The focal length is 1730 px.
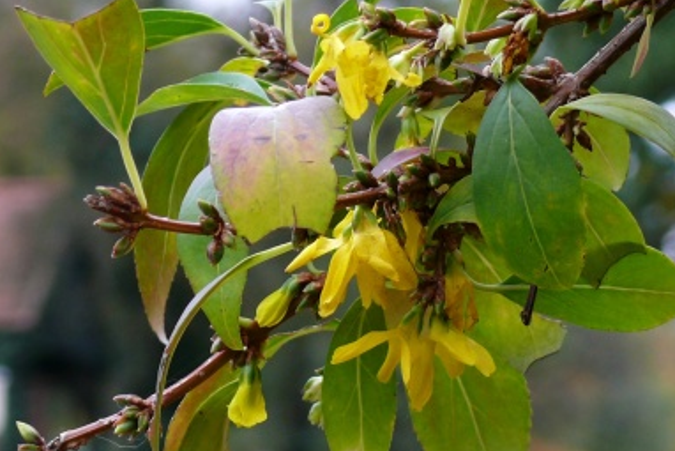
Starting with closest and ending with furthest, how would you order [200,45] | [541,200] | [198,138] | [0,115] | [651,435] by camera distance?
[541,200]
[198,138]
[200,45]
[0,115]
[651,435]

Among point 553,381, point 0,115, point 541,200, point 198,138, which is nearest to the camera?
point 541,200

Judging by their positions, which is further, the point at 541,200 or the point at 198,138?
the point at 198,138

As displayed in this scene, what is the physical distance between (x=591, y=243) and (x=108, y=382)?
78.6ft

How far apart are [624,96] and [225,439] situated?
14.2 inches

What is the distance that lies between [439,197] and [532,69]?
4.5 inches

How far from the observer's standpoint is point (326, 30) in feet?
3.86

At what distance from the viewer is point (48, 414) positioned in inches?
1006

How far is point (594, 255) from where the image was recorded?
1140mm

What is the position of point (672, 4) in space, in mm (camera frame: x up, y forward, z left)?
(154, 1232, -233)

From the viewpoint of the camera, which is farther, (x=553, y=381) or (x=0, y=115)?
(x=553, y=381)

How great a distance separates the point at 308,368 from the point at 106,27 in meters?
17.3

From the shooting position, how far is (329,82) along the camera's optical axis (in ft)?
3.77

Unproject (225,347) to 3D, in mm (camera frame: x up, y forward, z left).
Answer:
(-83, 1170, 76)

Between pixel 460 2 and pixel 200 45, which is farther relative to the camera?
pixel 200 45

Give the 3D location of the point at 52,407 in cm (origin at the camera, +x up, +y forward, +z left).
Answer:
(-275, 2590, 430)

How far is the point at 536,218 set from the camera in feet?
3.42

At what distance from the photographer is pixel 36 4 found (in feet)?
66.6

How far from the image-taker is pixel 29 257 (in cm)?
2240

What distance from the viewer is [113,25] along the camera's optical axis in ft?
3.62

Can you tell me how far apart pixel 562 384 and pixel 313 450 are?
26.5ft

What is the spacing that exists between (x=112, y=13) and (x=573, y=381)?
3788 cm

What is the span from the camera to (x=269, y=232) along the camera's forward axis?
3.42 ft
